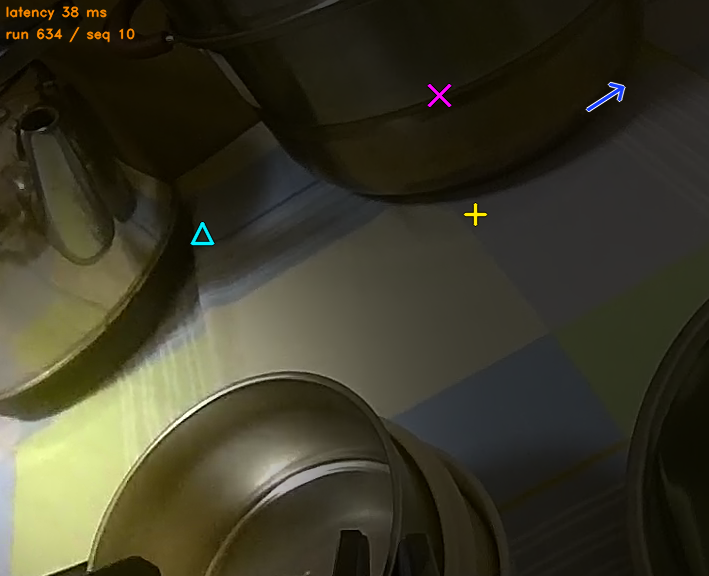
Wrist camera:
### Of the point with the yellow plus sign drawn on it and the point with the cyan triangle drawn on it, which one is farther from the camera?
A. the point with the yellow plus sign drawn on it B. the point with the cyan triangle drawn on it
B

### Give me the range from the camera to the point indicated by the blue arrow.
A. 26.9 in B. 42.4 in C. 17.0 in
C

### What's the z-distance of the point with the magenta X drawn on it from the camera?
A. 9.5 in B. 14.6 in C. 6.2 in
B

